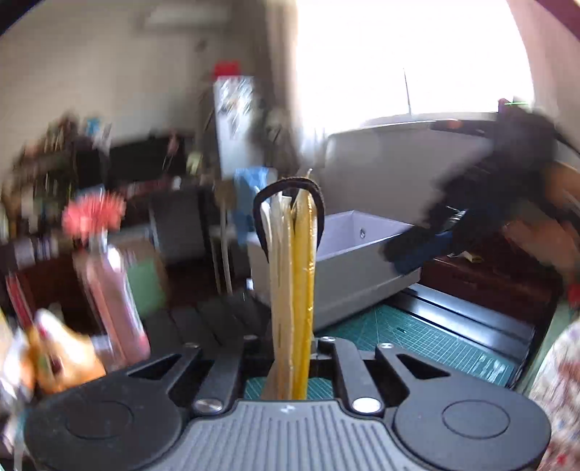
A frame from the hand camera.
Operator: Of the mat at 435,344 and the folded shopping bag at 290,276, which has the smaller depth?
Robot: The folded shopping bag.
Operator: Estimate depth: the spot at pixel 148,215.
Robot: 175.6 cm.
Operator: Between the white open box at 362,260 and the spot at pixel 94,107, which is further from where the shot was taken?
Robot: The spot at pixel 94,107.
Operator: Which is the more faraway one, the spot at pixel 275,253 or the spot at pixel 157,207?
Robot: The spot at pixel 157,207.
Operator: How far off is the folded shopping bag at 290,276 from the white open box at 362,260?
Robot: 34.2 cm.
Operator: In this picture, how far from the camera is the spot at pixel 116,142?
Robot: 157.5 cm.
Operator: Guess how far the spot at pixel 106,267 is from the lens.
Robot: 31.6 cm.
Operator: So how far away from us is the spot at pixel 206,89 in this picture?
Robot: 162.6 cm.
